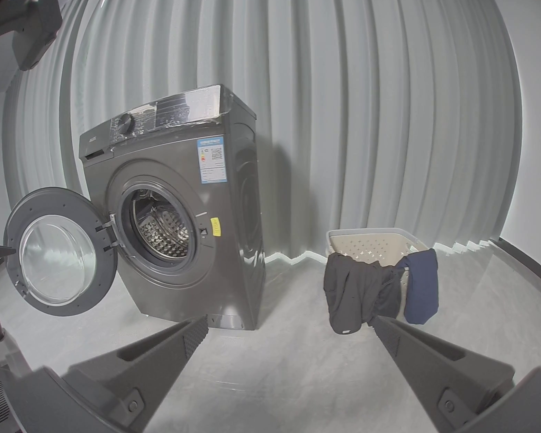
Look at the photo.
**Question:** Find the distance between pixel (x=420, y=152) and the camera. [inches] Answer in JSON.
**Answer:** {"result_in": 32.9}

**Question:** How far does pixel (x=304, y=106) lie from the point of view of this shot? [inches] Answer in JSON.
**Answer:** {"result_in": 33.8}

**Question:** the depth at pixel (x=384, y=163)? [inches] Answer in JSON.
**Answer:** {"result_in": 35.9}

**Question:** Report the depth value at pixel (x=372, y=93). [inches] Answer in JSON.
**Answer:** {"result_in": 29.2}

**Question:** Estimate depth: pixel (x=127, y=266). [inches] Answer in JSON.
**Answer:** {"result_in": 23.9}

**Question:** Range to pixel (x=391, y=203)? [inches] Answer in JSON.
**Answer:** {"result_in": 37.1}

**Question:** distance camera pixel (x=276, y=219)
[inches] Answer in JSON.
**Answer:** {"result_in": 44.0}

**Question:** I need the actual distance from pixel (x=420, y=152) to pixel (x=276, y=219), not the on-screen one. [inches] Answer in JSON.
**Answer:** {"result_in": 38.9}

